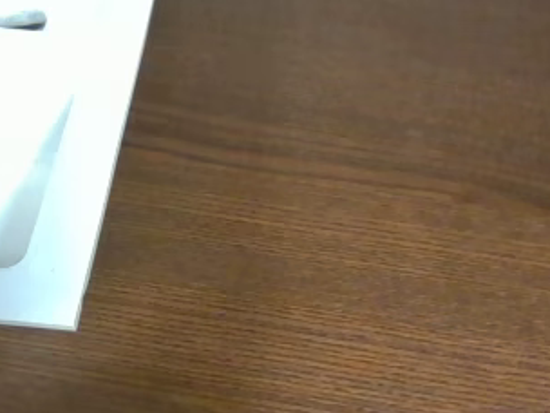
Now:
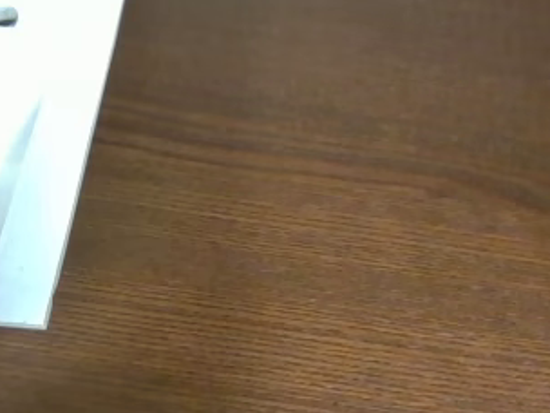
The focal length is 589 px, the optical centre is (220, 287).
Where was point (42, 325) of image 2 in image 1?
[72, 326]
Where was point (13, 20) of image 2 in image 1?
[42, 24]
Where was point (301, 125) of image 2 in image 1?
[326, 130]
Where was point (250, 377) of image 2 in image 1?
[274, 381]
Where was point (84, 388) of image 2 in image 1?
[109, 389]
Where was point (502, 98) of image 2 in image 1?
[529, 103]
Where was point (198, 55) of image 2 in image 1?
[223, 58]
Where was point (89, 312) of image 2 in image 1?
[115, 314]
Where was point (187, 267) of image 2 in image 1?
[212, 270]
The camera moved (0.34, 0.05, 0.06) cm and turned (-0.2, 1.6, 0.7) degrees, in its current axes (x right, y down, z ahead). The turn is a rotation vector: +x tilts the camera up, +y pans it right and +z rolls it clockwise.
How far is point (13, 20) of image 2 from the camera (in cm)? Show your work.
In image 1: (42, 24)
Lens distortion: small
Without the rotation = (42, 24) rotated by (0.2, -1.6, -0.7) degrees = (20, 21)
Disparity in x = 20 − 13 = 7 px, too small to triangulate
Depth by eye ≈ 28.9 cm
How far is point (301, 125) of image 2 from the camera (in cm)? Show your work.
In image 1: (326, 130)
Lens distortion: small
Without the rotation = (326, 130) rotated by (0.2, -1.6, -0.7) degrees = (307, 127)
Disparity in x = 307 − 301 = 6 px, too small to triangulate
Depth by eye ≈ 26.9 cm
